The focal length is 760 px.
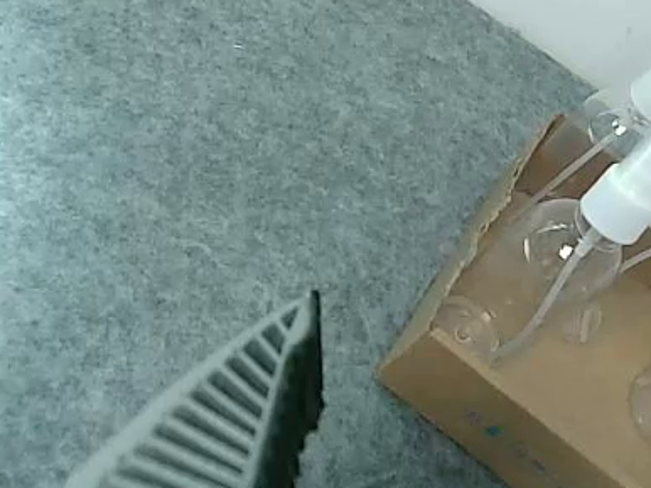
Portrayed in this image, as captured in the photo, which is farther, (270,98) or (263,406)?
(270,98)

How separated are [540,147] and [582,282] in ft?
0.376

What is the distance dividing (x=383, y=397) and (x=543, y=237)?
0.331 feet

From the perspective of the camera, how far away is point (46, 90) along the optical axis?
0.342m

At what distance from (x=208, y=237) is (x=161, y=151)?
4.6 cm

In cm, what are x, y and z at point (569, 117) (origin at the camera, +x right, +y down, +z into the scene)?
(12.0, -6.2, 36.4)

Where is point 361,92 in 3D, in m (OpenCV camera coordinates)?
(0.020, -0.083, 0.412)

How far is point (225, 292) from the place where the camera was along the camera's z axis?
32.6 centimetres

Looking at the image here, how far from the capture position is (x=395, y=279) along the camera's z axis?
361 mm

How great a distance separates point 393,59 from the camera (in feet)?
1.423

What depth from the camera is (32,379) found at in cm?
28.4

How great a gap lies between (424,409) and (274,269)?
0.293ft

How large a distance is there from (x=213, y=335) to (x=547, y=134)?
0.632ft

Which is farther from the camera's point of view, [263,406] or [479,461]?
[479,461]

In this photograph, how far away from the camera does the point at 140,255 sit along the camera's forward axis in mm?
321

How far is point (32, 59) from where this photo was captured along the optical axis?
347mm

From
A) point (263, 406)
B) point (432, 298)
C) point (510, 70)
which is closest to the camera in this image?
point (263, 406)

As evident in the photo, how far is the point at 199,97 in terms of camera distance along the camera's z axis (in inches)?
14.56

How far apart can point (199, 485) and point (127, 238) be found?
0.242m

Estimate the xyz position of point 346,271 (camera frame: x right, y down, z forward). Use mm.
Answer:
(10, 12, 353)

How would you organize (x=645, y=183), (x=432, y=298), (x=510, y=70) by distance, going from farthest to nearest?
(x=510, y=70) → (x=432, y=298) → (x=645, y=183)

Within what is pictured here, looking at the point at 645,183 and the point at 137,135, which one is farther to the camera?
the point at 137,135

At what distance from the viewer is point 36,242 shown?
0.308 meters
